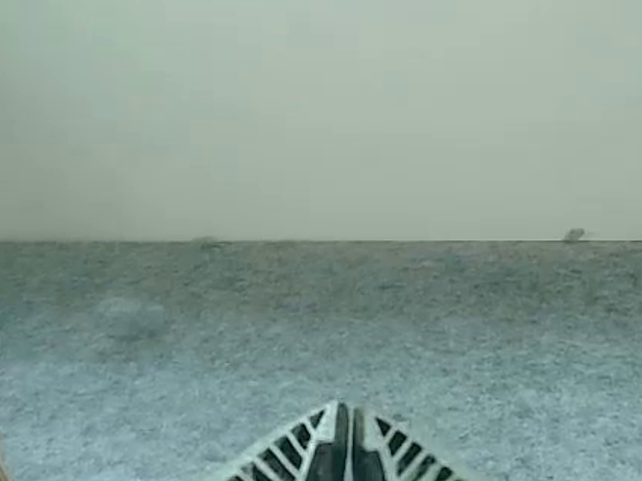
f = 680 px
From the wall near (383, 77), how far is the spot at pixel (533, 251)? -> 0.148 m.
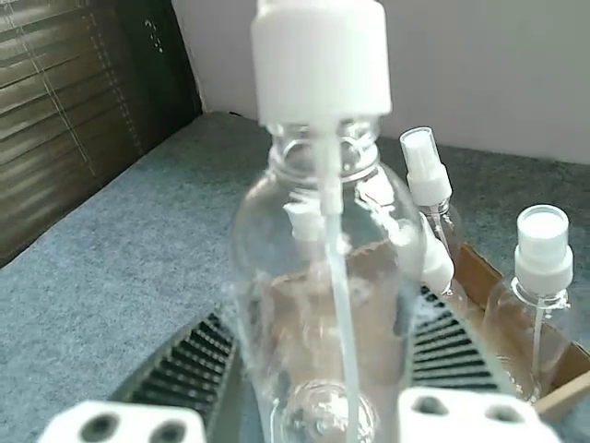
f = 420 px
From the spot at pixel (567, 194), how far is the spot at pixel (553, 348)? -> 0.222 m.
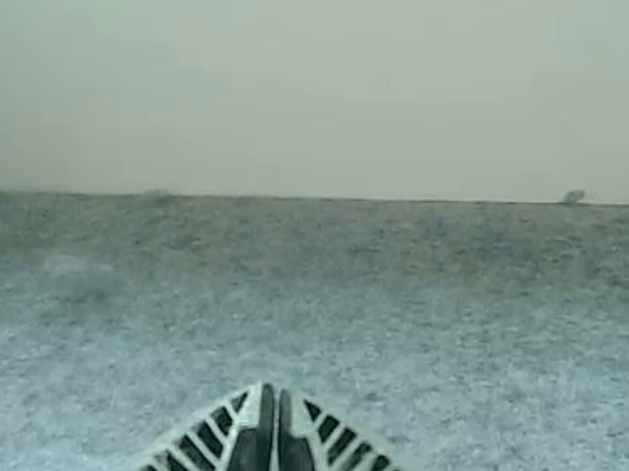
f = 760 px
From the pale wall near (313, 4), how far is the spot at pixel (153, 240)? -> 0.170 m.
